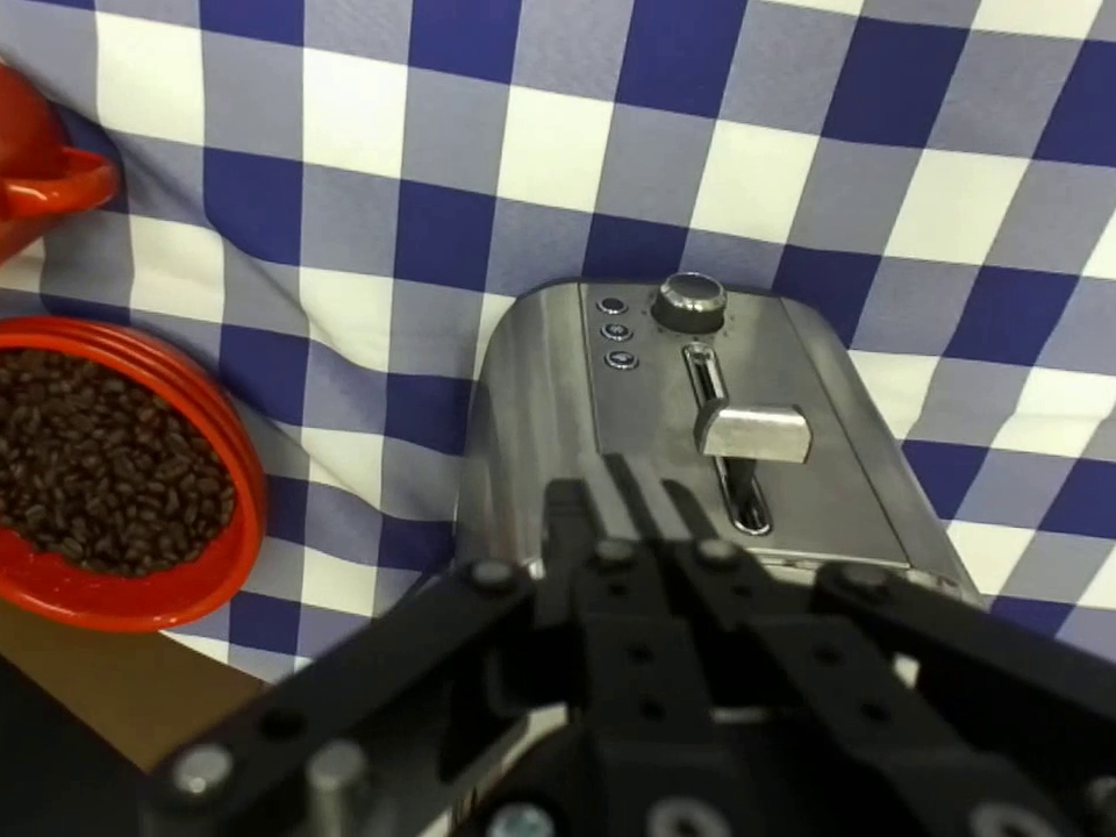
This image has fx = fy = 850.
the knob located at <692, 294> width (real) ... 26mm.
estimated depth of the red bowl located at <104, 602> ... 417mm.
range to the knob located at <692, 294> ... 317mm.
